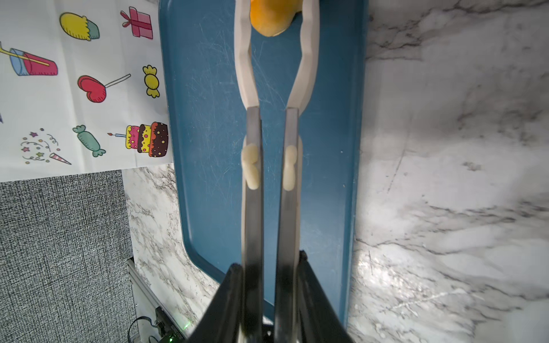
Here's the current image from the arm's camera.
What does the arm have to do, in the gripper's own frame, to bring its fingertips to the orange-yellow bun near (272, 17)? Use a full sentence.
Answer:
Measured from the fingertips in the tool frame, the orange-yellow bun near (272, 17) lies 0.2cm right, 11.6cm up and 11.0cm forward.
